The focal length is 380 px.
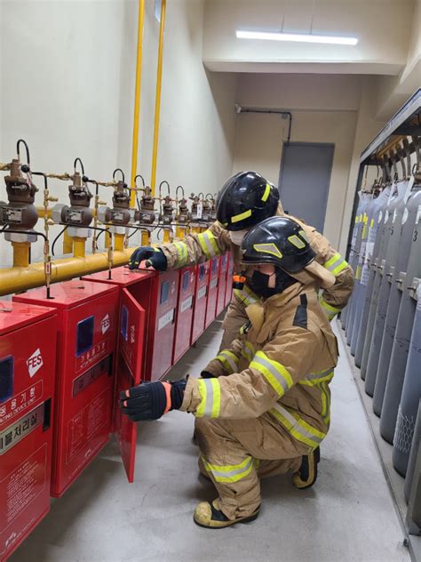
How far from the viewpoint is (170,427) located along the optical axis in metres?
2.12

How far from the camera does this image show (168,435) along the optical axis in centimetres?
204

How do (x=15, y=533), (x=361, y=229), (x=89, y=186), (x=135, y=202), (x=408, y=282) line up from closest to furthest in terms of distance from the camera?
(x=15, y=533)
(x=408, y=282)
(x=89, y=186)
(x=135, y=202)
(x=361, y=229)

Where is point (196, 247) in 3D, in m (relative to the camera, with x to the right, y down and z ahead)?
(-0.08, -0.19, 2.13)

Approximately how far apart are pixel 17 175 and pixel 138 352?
0.66 metres

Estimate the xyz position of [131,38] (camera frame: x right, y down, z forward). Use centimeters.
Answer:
(-52, -159, 249)

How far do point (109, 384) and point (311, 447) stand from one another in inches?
33.3

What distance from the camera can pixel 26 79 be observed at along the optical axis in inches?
64.6

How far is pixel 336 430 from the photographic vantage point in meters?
2.27

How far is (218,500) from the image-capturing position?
1.50 meters

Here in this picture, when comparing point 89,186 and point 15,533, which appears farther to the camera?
point 89,186

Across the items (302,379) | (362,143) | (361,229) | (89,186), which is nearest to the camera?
(302,379)

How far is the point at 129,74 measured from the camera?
253 centimetres

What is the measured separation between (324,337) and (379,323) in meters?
1.38

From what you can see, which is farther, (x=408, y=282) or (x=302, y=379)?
(x=408, y=282)

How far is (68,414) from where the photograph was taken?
3.87 ft

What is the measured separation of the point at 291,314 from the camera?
138 cm

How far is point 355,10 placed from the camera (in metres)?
4.06

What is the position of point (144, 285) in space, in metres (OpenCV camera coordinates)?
(-0.32, 0.02, 1.83)

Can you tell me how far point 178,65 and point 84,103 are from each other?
5.79 ft

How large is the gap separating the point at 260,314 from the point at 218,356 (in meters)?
0.55

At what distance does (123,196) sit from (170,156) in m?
1.75

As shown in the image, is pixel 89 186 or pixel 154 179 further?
pixel 154 179
